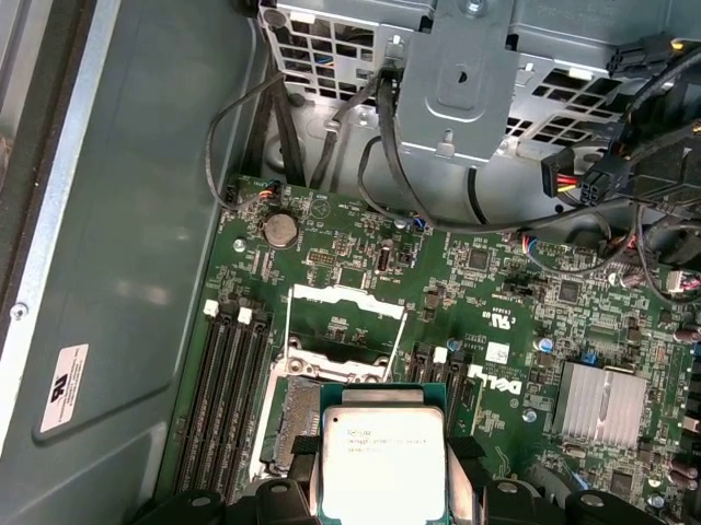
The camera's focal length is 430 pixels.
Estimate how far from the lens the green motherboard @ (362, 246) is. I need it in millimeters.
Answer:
I'd say 267 mm.
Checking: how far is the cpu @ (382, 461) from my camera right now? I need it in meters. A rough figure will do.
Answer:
The depth is 0.14 m.
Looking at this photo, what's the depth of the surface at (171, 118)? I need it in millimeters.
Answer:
I'd estimate 190 mm.
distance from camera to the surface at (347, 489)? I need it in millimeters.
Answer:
The depth is 139 mm.
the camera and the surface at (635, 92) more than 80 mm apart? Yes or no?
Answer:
yes
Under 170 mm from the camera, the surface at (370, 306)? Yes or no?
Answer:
no
